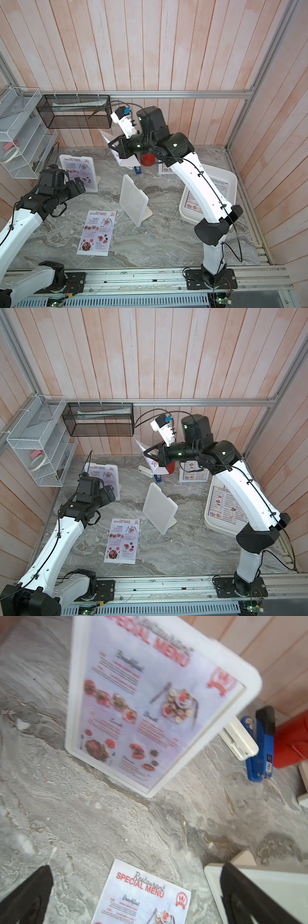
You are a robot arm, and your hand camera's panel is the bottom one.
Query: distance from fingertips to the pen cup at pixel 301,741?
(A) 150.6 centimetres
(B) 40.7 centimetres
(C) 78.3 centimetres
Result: B
